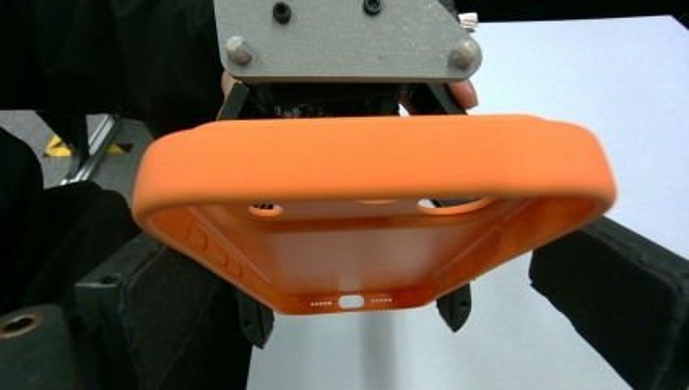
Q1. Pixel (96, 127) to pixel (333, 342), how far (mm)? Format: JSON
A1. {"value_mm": 1441}

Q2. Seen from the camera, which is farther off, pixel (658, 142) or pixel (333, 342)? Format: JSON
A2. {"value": "pixel (658, 142)"}

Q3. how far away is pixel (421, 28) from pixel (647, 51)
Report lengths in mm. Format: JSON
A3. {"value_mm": 506}

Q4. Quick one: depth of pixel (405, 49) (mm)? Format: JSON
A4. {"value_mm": 84}

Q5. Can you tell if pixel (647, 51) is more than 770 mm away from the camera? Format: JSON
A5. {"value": false}

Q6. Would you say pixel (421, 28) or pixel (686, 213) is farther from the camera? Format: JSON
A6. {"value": "pixel (686, 213)"}

